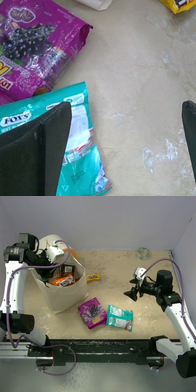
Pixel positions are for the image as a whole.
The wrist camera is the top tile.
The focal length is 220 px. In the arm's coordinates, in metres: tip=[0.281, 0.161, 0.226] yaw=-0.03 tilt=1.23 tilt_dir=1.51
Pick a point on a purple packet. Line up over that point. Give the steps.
Purple packet: at (21, 50)
Going straight down, the gripper lands at: (115, 137)
Offset right in the image ≈ -0.141 m
Offset up in the image ≈ 0.117 m
Image right, in the arm's axes = (cos(yaw), sin(yaw)) = (cos(-0.03), sin(-0.03)) = (1.000, -0.030)
Image up, in the arm's axes = (-sin(yaw), cos(yaw)) = (0.030, 1.000)
Move = offset right · image right + offset up · image up = -0.141 · (1.000, -0.030) + 0.117 · (0.030, 1.000) = (-0.137, 0.121) m
New position = tip + move = (0.281, 0.161) + (-0.137, 0.121) = (0.144, 0.282) m
Length of the move = √((-0.137)² + 0.121²) = 0.183 m
Lined up before the move (within 0.02 m)? 0.183 ≥ 0.02, so no
